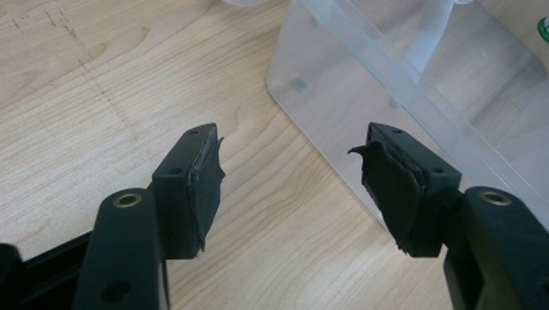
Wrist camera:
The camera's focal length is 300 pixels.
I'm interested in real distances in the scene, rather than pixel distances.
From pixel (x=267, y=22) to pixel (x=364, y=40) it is 149mm.
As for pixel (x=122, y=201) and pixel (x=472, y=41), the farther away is pixel (x=472, y=41).
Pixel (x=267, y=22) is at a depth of 259mm.
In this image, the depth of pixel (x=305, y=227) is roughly 198mm.
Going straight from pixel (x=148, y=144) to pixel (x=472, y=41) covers 345mm.
